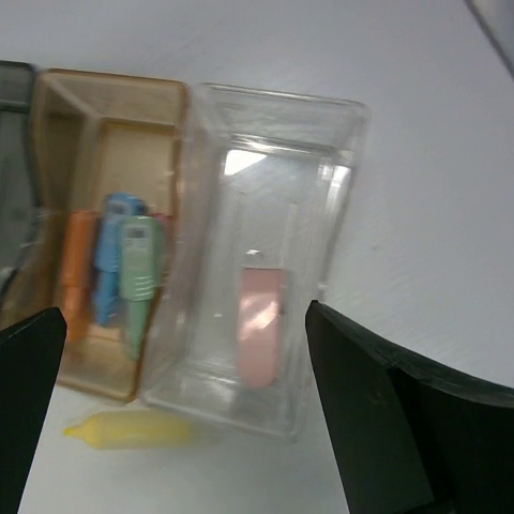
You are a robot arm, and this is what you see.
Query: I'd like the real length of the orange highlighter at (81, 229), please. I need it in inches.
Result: ~3.3 inches
